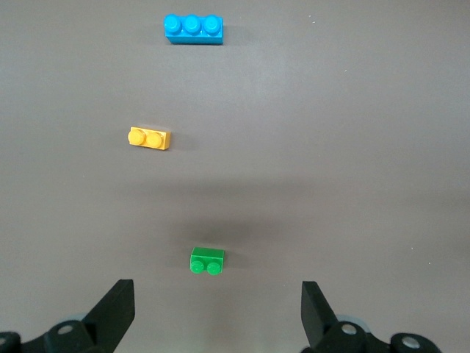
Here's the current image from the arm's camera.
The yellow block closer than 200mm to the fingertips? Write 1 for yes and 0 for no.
0
